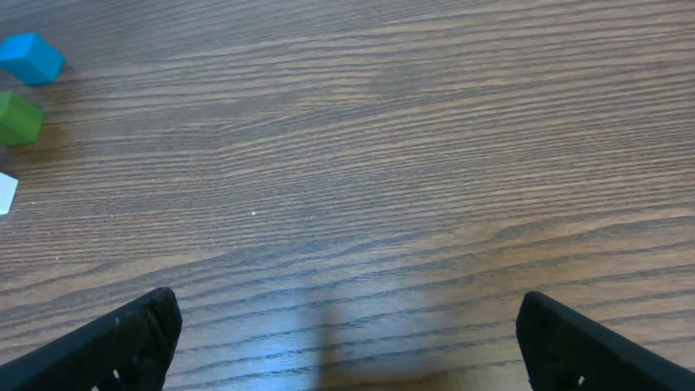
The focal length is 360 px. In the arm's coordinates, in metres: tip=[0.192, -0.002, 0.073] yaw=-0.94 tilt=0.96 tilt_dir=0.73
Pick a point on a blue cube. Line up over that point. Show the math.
Blue cube: pixel (30, 57)
Going straight down, the gripper lands at: (370, 337)
Offset right in the picture: about -0.260 m
Offset up in the picture: about 0.197 m
Picture right, in the arm's axes = (cos(yaw), sin(yaw)) = (cos(-0.94), sin(-0.94)) = (0.590, -0.808)
Picture up, in the arm's axes = (-sin(yaw), cos(yaw)) = (0.808, 0.590)
Move = offset right * picture right + offset up * picture up = -0.260 * (0.590, -0.808) + 0.197 * (0.808, 0.590) = (0.006, 0.326) m
Target = tip + move = (0.192, -0.002) + (0.006, 0.326) = (0.198, 0.324) m
Distance to move = sqrt(0.006^2 + 0.326^2) = 0.326 m
Lined up before moving (within 0.02 m)? 0.326 >= 0.02, so no
